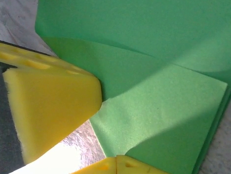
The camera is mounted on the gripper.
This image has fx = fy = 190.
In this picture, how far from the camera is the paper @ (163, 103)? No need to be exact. Roughly 7cm.
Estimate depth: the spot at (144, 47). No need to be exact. Roughly 7cm.
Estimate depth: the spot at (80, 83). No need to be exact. Roughly 8cm.
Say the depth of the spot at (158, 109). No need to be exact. Roughly 7cm.
